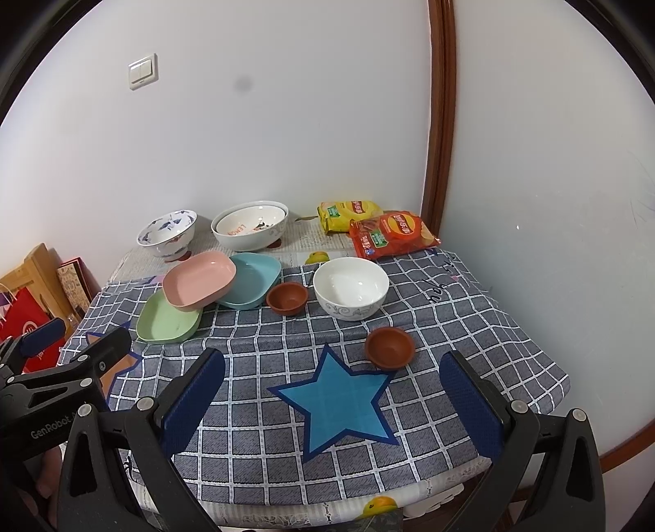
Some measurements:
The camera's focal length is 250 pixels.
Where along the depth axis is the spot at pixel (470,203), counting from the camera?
59.3 cm

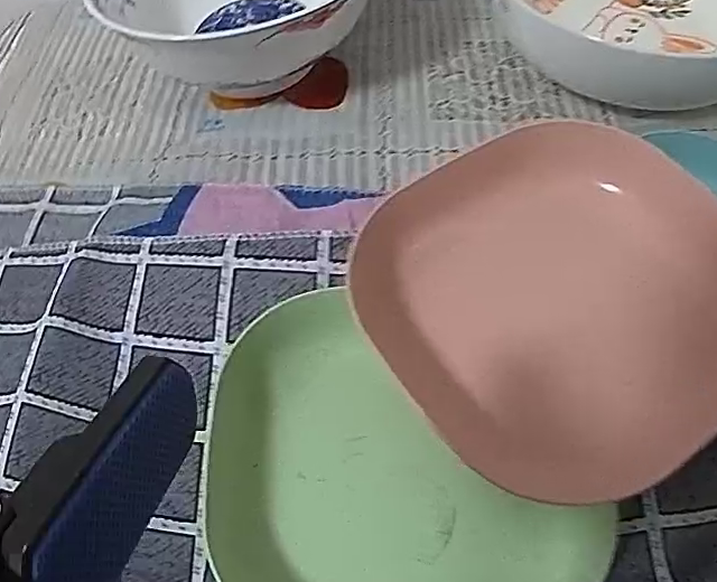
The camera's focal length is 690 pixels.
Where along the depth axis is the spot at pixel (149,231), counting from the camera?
32.1 cm

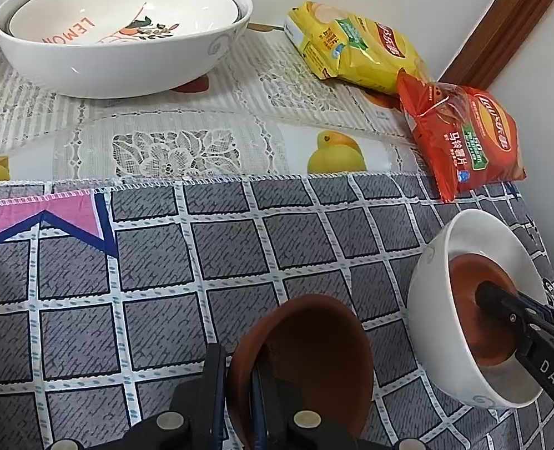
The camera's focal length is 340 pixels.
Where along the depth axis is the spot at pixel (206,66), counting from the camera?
20.8 cm

